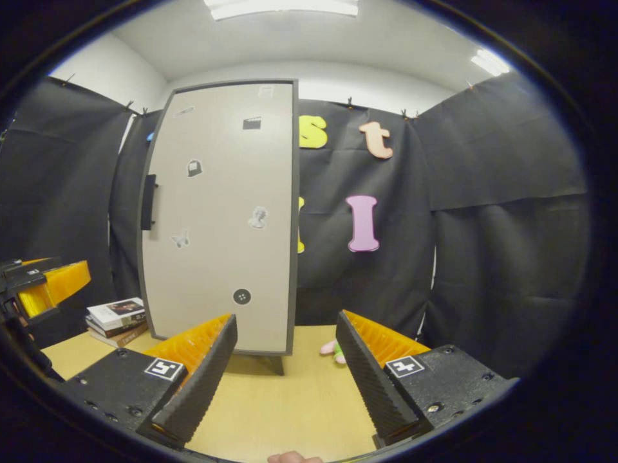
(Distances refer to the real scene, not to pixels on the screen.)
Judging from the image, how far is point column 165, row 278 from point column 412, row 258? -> approx 1.364 m
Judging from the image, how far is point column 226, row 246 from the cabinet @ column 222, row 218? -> approx 0.077 m
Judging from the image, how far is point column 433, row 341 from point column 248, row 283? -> approx 1.455 m
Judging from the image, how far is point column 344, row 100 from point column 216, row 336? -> approx 1.729 m
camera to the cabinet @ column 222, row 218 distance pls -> Its depth is about 0.462 m.
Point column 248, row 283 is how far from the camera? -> It's roughly 0.476 m from the lens.
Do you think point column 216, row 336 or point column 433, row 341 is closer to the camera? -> Point column 216, row 336.
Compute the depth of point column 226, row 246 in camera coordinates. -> Roughly 0.465 m.
